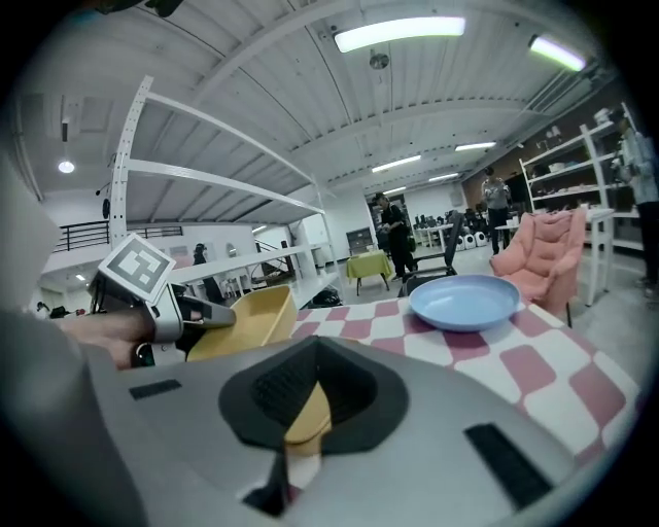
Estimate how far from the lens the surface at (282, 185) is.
70.8 inches

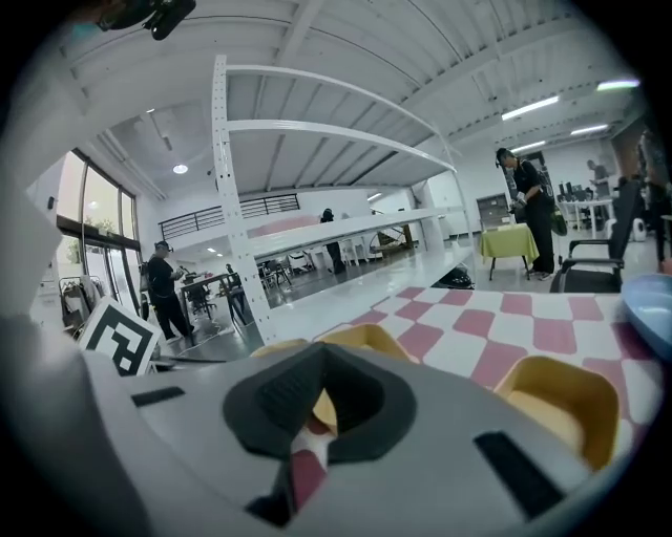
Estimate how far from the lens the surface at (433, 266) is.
39.7 inches

